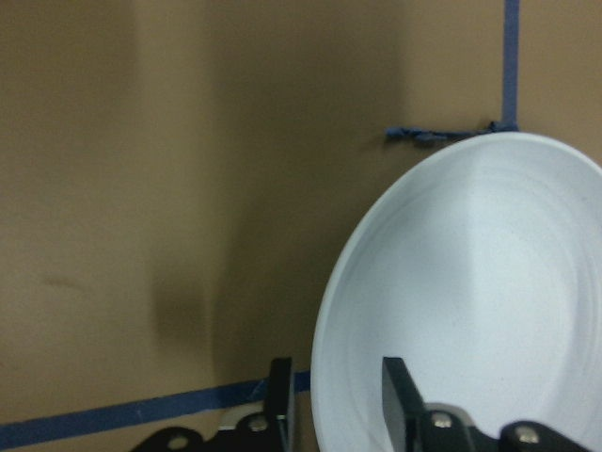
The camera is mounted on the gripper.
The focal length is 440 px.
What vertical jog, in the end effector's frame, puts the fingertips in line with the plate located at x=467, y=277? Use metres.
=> up 0.026m
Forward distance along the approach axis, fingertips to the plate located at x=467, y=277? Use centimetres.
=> about 6.3cm
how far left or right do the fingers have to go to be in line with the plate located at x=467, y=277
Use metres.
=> right 0.069m
